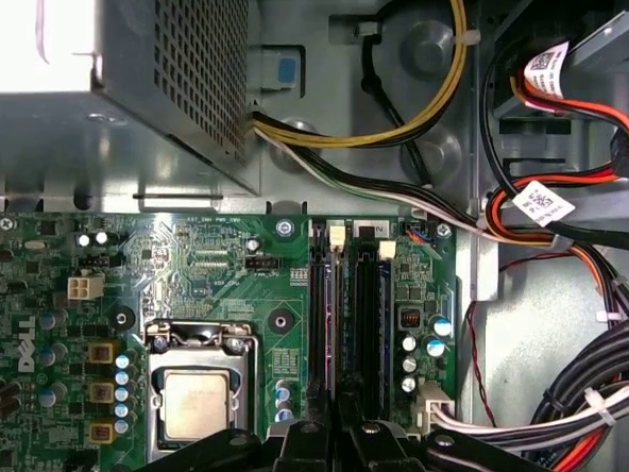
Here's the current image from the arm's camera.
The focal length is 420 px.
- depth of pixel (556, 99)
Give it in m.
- The distance between the lens and pixel (556, 99) is 0.134m.
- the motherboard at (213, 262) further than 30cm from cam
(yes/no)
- no
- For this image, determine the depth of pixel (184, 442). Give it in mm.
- The depth of pixel (184, 442) is 191mm.
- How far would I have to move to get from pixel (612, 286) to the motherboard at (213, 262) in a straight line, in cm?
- Pixel (612, 286) and the motherboard at (213, 262) sit about 16.3cm from each other.
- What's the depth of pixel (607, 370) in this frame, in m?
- In camera coordinates, pixel (607, 370) has a depth of 0.141m.
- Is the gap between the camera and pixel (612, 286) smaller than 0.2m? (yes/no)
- yes
